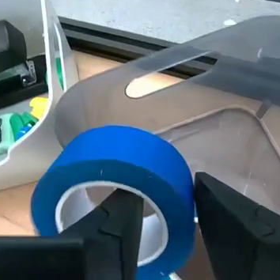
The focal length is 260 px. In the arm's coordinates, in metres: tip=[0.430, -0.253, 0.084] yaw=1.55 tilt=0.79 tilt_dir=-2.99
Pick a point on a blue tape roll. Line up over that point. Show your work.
Blue tape roll: at (115, 185)
Where the gripper would land: (167, 183)
Error right in the image ≈ -0.014 m
Error up in the image ≈ -0.008 m
Image right, in the arm's axes = (cos(yaw), sin(yaw)) = (cos(1.55), sin(1.55)) = (0.021, 1.000)
Image up, in the arm's axes = (-sin(yaw), cos(yaw)) = (-1.000, 0.021)
Move = error right · image right + error up · image up = -0.014 · (0.021, 1.000) + (-0.008) · (-1.000, 0.021) = (0.008, -0.014) m
Target = tip + move = (0.430, -0.253) + (0.008, -0.014) = (0.438, -0.267) m
Length of the move = √(0.008² + (-0.014)²) = 0.016 m
Lined up before moving (within 0.02 m)? 0.016 < 0.02, so yes
